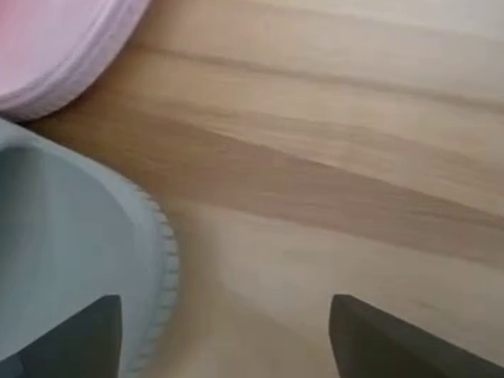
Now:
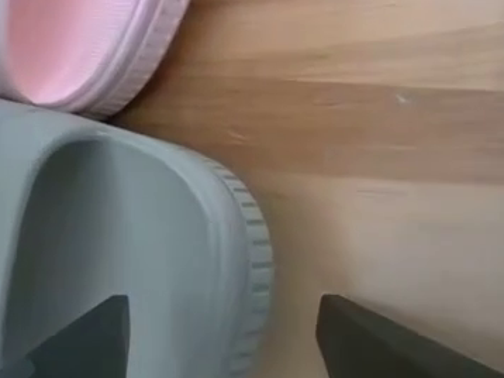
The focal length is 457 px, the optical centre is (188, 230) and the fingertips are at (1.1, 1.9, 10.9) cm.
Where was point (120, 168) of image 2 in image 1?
[48, 177]
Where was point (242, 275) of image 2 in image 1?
[158, 278]
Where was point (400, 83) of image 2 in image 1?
[277, 149]
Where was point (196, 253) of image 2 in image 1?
[124, 259]
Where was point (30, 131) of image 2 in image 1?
out of view
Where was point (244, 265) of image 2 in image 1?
[159, 271]
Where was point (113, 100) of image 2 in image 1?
[35, 109]
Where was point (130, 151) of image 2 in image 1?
[62, 164]
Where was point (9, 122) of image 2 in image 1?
out of view
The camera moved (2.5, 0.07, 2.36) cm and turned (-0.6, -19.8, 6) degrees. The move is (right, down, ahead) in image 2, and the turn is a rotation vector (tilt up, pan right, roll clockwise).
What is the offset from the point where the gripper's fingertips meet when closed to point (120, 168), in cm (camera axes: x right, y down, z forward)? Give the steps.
Same point in image 1: (48, 177)
Lens distortion: small
With the camera's turn undone = (48, 177) rotated by (0.6, 19.8, -6) degrees = (205, 181)
Shift in x = 205 - 120 = 85 px
Pixels from centre = 205 - 188 = 17 px
Depth = (focal length · move right - pixels from centre · move ahead) / shift = (457 · 2.5 - 17 · 2.36) / 85 = (1142.5 - 40.12) / 85 = 1102.38 / 85 = 13.0 cm
Right of the camera = (x - centre x) · depth / focal length = (120 - 188) · 13.0 / 457 = -1.9 cm
Down from the camera = (y - centre y) · depth / focal length = (168 - 230) · 13.0 / 457 = -1.8 cm
Offset = (right, down, depth) - fingertips = (-1.9, -1.8, 13.0) - (1.1, 1.9, 10.9) = (-3.0, -3.7, 2.1) cm
Would closing now pinch that exact spot? no
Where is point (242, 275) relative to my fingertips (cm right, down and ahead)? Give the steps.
Same point in image 1: (158, 278)
Lens distortion: small
With the camera's turn undone = (158, 278) rotated by (0.6, 19.8, -6) degrees = (324, 269)
Shift in x = 324 - 242 = 82 px
Pixels from centre = 324 - 188 = 136 px
Depth = (focal length · move right - pixels from centre · move ahead) / shift = (457 · 2.5 - 136 · 2.36) / 82 = (1142.5 - 320.96) / 82 = 821.54 / 82 = 10.0 cm
Right of the camera = (x - centre x) · depth / focal length = (242 - 188) · 10.0 / 457 = 1.2 cm
Down from the camera = (y - centre y) · depth / focal length = (275 - 230) · 10.0 / 457 = 1.0 cm
Offset = (right, down, depth) - fingertips = (1.2, 1.0, 10.0) - (1.1, 1.9, 10.9) = (0.1, -0.9, -0.9) cm
Would closing now pinch that exact spot? maybe
